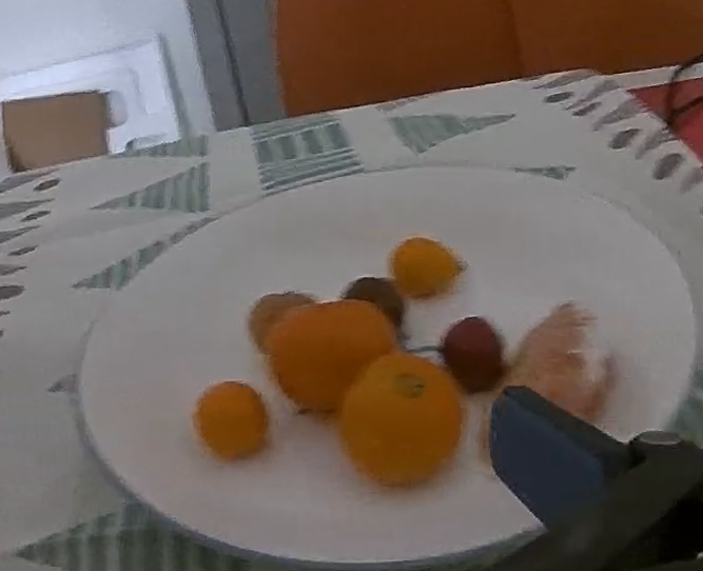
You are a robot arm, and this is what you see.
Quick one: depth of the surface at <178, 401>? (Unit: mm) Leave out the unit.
263

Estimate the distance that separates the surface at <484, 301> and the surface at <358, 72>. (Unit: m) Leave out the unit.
0.432

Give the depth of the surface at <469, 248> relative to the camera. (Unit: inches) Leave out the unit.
12.4

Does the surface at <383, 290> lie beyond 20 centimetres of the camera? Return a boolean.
True

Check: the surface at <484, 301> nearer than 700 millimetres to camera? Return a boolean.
True

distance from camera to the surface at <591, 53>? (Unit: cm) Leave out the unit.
73.1

